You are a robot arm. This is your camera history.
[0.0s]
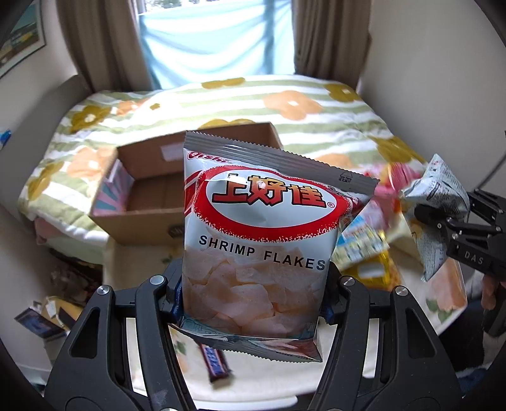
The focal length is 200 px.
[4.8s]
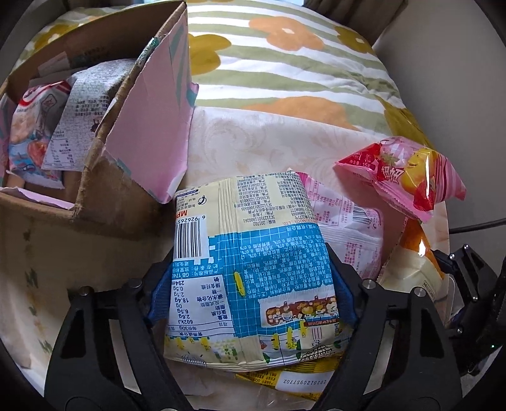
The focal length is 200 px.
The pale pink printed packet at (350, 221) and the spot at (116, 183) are fifteen centimetres apart.
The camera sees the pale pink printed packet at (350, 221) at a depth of fourteen centimetres.
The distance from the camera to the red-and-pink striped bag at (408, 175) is eleven centimetres.
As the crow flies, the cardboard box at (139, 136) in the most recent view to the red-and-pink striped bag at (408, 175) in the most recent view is eighteen centimetres.
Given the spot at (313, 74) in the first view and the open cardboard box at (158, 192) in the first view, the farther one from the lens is the spot at (313, 74) in the first view.
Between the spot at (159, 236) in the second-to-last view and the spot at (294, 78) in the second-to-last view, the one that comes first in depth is the spot at (159, 236) in the second-to-last view.
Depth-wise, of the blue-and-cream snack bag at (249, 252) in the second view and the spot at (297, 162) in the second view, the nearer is the blue-and-cream snack bag at (249, 252) in the second view.
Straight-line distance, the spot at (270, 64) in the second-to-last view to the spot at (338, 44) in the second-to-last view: fifty-four centimetres.
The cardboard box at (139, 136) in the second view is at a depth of eight centimetres.
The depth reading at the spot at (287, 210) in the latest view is ten centimetres.
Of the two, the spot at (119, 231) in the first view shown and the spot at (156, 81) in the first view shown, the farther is the spot at (156, 81) in the first view shown.
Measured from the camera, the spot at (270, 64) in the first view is one hundred twenty-six centimetres away.
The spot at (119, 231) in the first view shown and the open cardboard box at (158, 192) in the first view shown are twelve centimetres apart.
